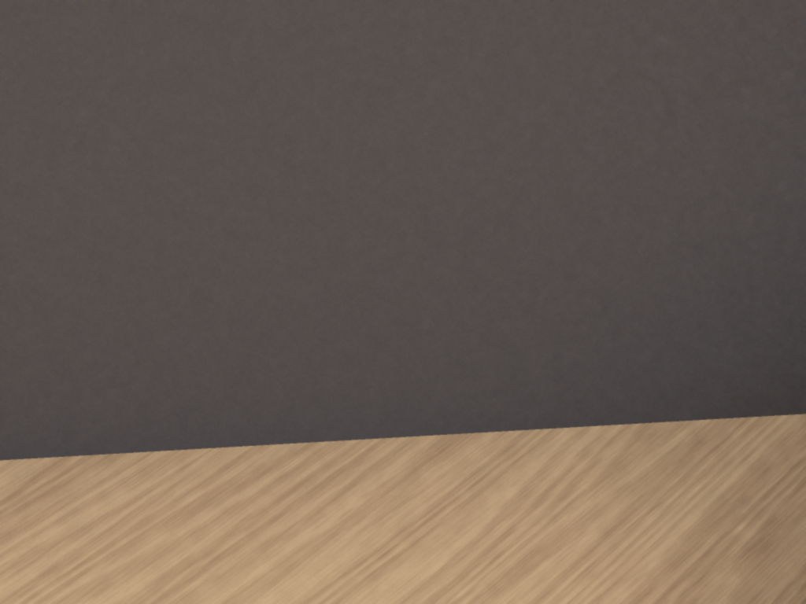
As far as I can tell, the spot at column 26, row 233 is 38.2 cm from the camera.
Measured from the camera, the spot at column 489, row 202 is 39.0 cm away.
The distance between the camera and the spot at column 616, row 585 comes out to 42.8 cm.
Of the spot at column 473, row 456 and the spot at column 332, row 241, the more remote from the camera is the spot at column 473, row 456.
